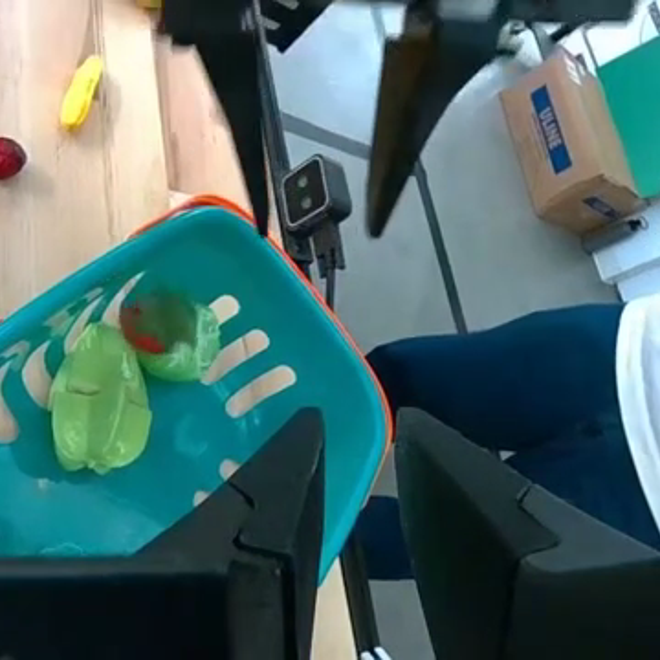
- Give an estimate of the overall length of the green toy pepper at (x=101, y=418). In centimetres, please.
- 6.9 cm
